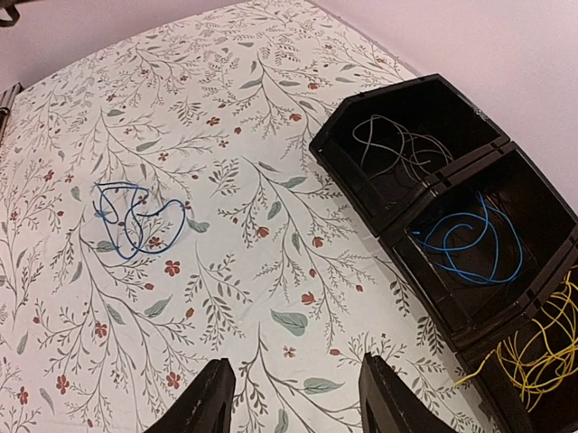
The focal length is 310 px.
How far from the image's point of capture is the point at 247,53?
0.464 m

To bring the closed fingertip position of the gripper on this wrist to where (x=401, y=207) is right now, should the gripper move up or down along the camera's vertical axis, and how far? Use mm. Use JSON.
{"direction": "up", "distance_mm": 58}

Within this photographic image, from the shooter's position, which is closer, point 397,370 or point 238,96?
point 397,370

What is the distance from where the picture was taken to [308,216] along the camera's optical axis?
30.3cm

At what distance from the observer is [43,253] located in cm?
27.8

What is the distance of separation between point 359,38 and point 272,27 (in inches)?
6.62

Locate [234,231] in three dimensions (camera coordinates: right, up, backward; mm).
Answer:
(-54, -16, -295)

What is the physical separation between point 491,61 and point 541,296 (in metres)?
0.328

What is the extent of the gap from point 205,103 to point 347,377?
0.372m

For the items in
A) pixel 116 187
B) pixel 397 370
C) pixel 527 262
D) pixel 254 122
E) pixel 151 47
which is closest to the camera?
pixel 397 370

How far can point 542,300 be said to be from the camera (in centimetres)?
17.2

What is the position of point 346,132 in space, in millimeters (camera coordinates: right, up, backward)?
(58, 85, -305)

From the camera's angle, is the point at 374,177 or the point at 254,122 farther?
the point at 254,122

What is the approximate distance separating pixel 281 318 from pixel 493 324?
6.79 inches

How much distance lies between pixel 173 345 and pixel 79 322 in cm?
10.8

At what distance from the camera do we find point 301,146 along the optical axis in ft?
1.150

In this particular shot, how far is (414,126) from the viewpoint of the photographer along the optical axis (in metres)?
0.360

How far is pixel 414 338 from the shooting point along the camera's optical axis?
0.240 metres

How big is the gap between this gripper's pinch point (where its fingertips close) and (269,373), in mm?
156

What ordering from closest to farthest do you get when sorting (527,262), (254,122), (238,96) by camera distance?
1. (527,262)
2. (254,122)
3. (238,96)

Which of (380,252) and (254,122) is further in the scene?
(254,122)

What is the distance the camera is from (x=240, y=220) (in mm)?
301

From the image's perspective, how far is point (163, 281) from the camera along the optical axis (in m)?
0.267

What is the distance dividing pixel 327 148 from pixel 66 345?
1.079 feet

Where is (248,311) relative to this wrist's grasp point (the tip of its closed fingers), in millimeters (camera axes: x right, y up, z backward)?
(-37, -31, -161)

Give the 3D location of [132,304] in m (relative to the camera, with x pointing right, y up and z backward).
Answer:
(-0.148, -0.084, -0.255)

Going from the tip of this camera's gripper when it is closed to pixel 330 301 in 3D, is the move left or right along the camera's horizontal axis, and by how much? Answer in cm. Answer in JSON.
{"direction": "right", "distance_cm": 3.3}
